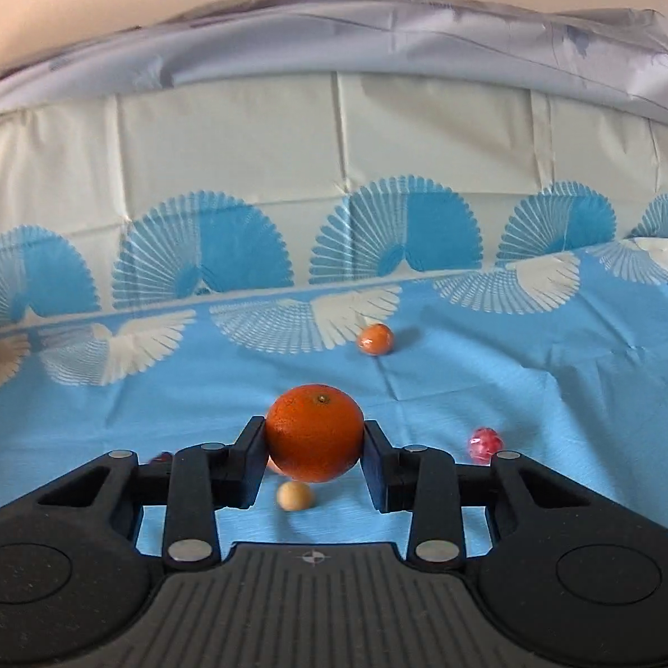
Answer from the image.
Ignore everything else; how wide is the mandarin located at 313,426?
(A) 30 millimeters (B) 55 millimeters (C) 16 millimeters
(A) 30 millimeters
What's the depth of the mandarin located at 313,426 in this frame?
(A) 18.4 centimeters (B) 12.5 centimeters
(B) 12.5 centimeters
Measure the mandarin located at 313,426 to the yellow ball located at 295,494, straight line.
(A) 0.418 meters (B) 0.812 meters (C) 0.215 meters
(C) 0.215 meters
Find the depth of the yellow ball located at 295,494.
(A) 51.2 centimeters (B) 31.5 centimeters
(B) 31.5 centimeters
